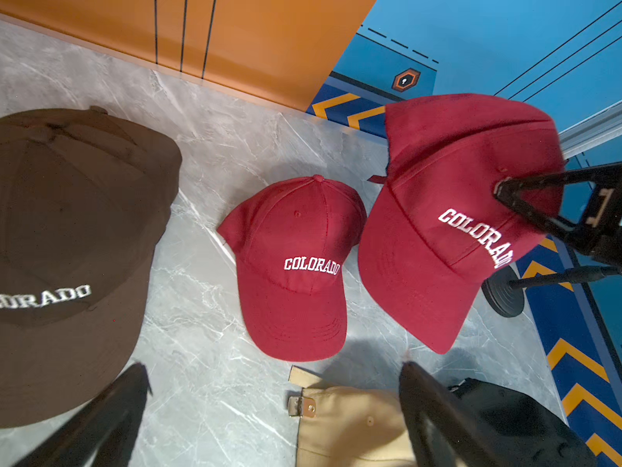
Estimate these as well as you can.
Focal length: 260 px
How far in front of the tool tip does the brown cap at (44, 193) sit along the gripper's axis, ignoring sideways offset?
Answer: 11.1 centimeters
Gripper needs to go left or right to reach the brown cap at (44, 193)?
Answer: left
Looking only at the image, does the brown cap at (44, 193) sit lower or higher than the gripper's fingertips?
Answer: higher
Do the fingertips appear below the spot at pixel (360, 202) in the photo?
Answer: yes
